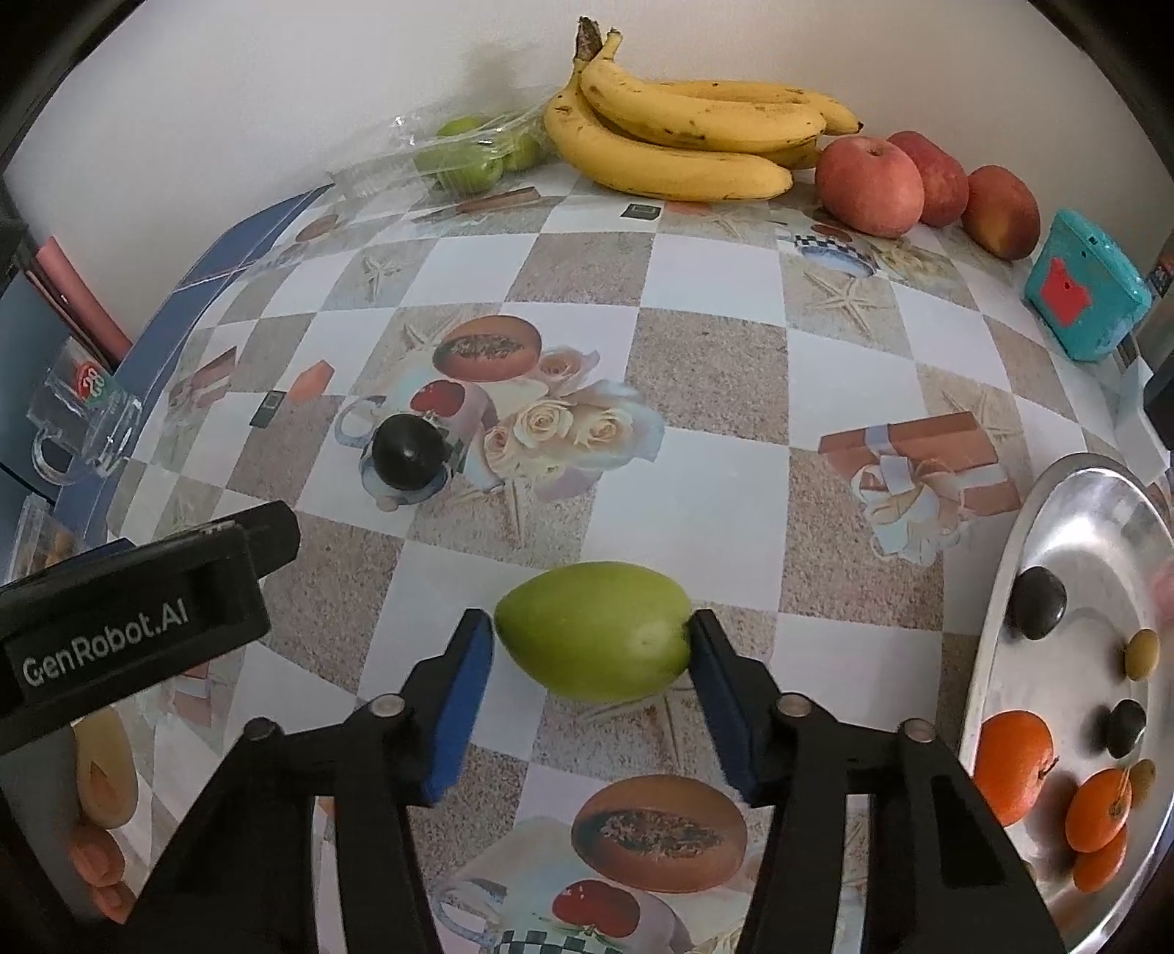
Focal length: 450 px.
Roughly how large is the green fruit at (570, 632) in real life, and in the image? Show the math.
Real span ≈ 4.8 cm
Edges: (497, 632), (686, 632)
Span in pixels = 686 - 497 = 189 px
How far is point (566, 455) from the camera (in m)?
0.162
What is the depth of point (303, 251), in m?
0.280
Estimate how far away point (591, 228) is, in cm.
21.9
